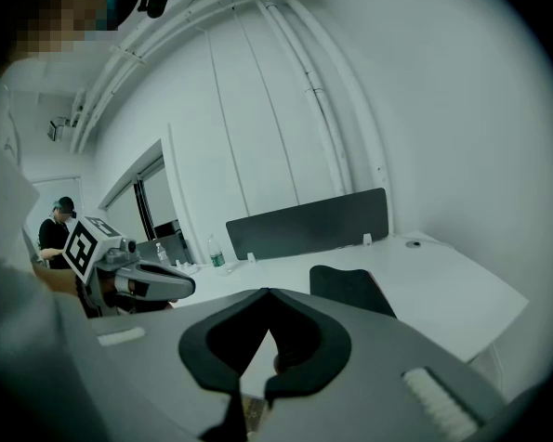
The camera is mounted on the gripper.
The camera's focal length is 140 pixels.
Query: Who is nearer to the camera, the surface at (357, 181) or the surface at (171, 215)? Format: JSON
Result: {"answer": "surface at (357, 181)"}
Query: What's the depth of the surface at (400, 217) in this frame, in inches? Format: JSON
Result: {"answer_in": 24}
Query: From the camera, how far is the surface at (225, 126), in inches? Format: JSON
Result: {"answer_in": 29}
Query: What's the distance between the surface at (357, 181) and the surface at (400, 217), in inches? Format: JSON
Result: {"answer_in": 12}
